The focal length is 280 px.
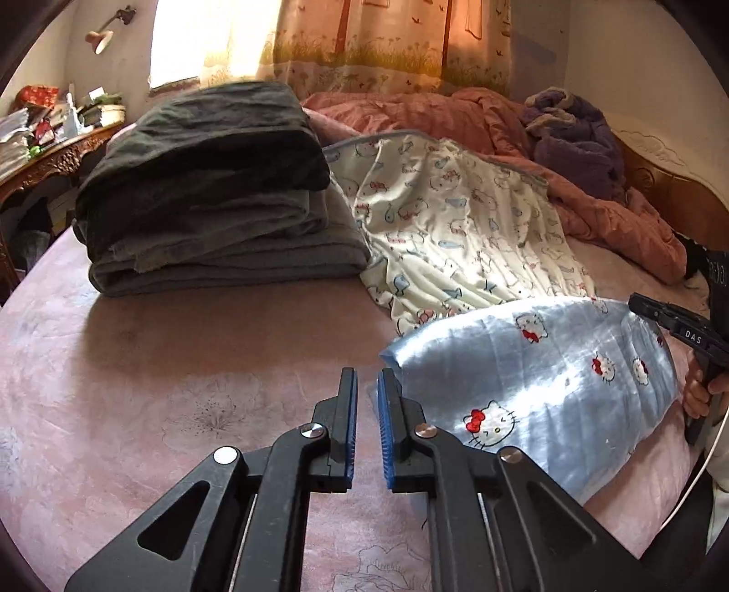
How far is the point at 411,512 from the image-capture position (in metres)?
0.12

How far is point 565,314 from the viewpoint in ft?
0.59

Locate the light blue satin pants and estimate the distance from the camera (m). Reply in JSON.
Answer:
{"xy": [538, 387], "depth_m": 0.146}

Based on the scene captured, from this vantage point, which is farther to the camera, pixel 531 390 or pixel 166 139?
pixel 166 139

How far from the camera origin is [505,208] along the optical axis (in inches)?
15.81

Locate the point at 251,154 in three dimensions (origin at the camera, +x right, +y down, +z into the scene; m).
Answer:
(-0.086, -0.115, 0.180)

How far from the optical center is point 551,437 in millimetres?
121

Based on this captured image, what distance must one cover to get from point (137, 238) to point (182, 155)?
0.08 metres

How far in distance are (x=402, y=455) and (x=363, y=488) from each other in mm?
79

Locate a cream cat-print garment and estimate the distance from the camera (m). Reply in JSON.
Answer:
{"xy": [456, 228], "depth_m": 0.367}

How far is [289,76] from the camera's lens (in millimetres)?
861

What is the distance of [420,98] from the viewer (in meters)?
0.72

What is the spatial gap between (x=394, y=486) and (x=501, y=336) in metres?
0.13

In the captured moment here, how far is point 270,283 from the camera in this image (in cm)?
25.0

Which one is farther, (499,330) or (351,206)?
(351,206)

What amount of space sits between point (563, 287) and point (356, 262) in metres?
0.28

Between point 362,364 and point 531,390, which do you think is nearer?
point 531,390

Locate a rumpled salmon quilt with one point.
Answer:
(615,219)

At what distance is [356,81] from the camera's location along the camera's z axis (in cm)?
94.1

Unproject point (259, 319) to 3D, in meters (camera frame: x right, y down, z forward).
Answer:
(-0.083, 0.012, 0.213)
